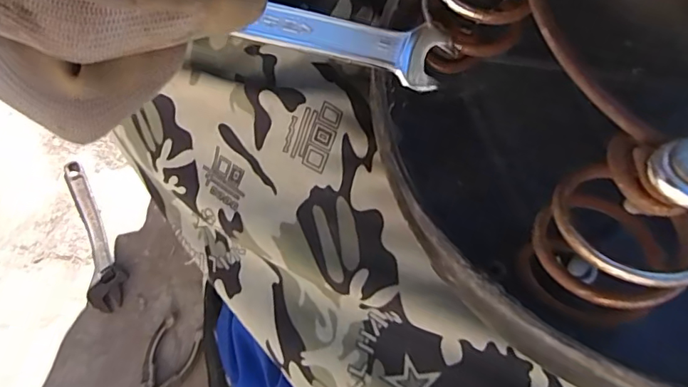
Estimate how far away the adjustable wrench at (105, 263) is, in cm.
62.9
